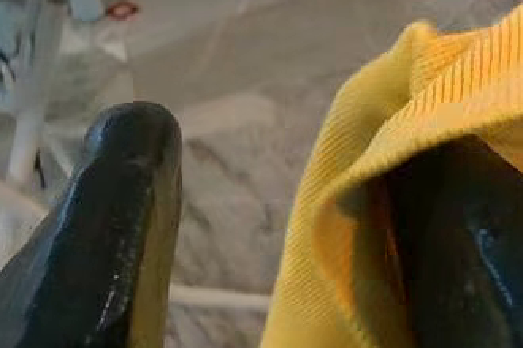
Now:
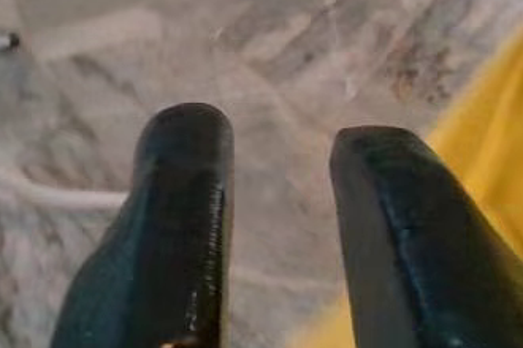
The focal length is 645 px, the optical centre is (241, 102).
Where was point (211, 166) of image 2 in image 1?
on the gripper
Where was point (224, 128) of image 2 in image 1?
on the gripper
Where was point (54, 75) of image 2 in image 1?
hidden
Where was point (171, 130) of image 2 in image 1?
on the gripper
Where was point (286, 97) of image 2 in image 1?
hidden
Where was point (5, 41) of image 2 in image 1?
hidden
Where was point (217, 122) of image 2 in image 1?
on the gripper
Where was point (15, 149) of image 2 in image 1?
hidden
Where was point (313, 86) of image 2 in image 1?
hidden
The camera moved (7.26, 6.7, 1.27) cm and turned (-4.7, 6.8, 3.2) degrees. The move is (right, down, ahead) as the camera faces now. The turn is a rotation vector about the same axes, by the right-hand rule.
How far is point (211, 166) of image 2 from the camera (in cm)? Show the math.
In image 1: it moves with the camera, so can't triangulate
Depth by eye: about 8.0 cm
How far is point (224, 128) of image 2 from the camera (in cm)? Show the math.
In image 1: it moves with the camera, so can't triangulate
Depth by eye: about 9.3 cm
